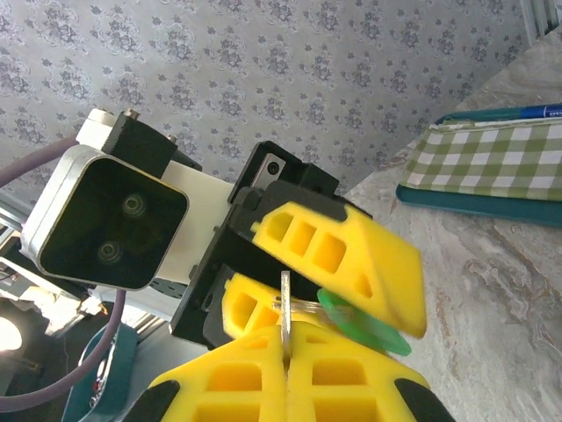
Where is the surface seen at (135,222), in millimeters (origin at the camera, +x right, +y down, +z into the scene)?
(-56, 4, 131)

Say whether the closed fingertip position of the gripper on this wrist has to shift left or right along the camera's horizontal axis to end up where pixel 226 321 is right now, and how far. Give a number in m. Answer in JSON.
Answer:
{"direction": "left", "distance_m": 0.022}

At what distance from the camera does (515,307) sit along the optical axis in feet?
1.361

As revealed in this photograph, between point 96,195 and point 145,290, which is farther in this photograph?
point 145,290

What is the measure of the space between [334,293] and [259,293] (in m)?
0.030

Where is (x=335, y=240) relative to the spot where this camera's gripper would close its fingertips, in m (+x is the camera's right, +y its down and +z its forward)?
(0.016, -0.026, 0.018)

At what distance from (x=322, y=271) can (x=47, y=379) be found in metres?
3.612

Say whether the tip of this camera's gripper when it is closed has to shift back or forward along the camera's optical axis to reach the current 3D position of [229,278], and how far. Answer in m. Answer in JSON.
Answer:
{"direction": "forward", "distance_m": 0.046}

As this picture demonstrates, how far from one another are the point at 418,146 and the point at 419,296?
2.044 feet

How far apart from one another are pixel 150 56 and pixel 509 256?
2.053 feet

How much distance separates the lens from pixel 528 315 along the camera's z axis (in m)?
0.402

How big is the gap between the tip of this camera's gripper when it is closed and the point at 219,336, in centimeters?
4.7

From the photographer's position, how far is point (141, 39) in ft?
1.821

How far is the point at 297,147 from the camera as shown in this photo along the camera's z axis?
2.372 ft

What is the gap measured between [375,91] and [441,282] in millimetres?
408

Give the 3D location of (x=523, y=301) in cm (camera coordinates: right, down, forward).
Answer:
(29.4, 11.0, 41.3)

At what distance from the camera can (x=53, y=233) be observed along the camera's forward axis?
113 millimetres

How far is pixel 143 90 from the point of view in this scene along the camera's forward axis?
59.5cm

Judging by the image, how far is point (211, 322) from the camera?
0.451 ft

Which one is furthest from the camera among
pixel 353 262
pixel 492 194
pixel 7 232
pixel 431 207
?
pixel 7 232

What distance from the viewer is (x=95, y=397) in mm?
821

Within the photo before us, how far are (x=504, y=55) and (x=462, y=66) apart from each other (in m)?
0.102

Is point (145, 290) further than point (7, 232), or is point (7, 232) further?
point (7, 232)

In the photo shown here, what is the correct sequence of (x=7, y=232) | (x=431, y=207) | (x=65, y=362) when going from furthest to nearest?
(x=65, y=362) > (x=7, y=232) > (x=431, y=207)

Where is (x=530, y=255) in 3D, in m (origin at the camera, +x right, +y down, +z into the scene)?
(0.322, 0.057, 0.440)

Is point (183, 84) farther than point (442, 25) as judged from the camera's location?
No

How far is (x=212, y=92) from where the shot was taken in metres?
0.625
